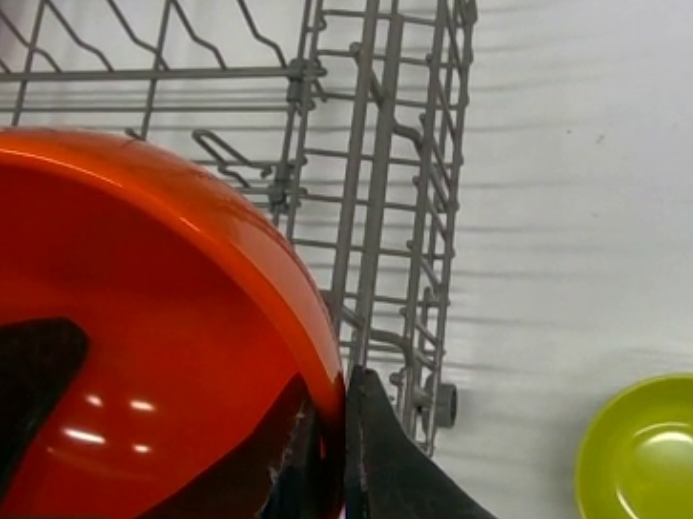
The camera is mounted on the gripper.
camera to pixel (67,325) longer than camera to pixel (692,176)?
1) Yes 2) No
2
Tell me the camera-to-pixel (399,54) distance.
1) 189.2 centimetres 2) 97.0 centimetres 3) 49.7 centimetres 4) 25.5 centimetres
3
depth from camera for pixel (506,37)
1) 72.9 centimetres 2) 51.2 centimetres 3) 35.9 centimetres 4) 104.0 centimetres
2
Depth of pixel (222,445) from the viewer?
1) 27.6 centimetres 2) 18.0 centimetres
2
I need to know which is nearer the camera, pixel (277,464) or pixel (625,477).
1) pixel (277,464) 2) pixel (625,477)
1
